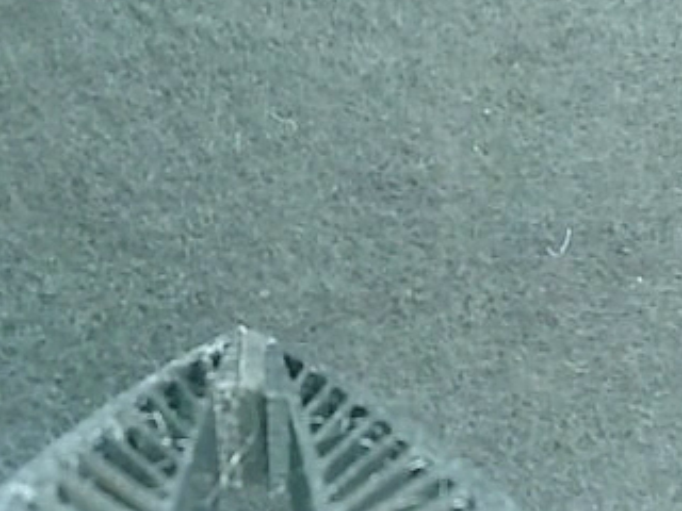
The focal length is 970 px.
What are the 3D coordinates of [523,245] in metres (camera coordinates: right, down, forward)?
(0.026, -0.001, 0.142)

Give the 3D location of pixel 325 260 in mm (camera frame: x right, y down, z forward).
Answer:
(-2, 1, 140)

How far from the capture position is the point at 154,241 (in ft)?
0.454

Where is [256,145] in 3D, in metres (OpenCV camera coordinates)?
(-0.012, -0.016, 0.141)

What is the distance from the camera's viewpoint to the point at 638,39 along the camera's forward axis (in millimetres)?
146

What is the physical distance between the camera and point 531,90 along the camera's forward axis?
0.144 meters

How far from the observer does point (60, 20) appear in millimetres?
141

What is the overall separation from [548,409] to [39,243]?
0.076 meters

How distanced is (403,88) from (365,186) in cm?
1.6

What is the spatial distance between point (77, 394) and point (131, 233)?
0.079 ft

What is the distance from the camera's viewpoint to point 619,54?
0.145 m

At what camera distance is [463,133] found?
14.3 cm

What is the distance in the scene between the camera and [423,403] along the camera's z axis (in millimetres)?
139

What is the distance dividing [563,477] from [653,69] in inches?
2.40

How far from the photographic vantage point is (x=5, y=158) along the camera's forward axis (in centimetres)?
13.8

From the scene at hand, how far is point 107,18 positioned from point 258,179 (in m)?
0.033

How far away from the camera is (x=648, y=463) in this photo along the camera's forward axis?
140 mm
